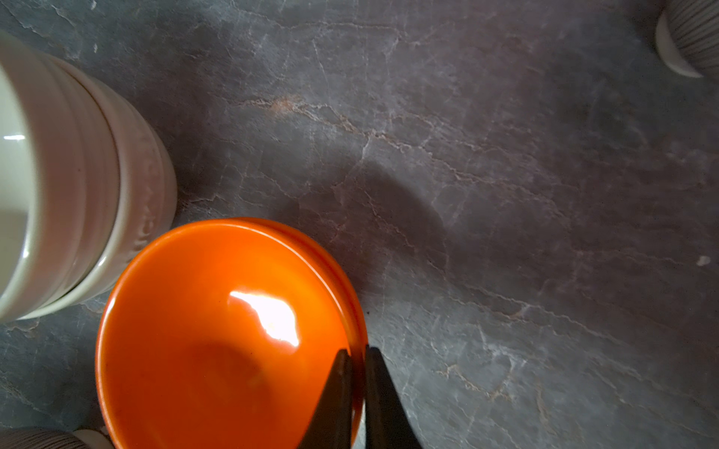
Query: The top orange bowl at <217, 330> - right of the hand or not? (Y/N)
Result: N
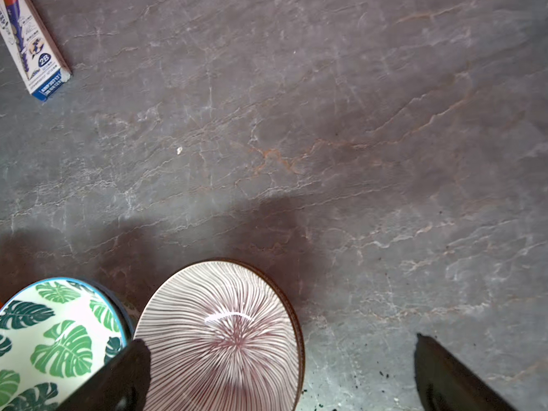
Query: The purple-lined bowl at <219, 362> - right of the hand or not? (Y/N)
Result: N
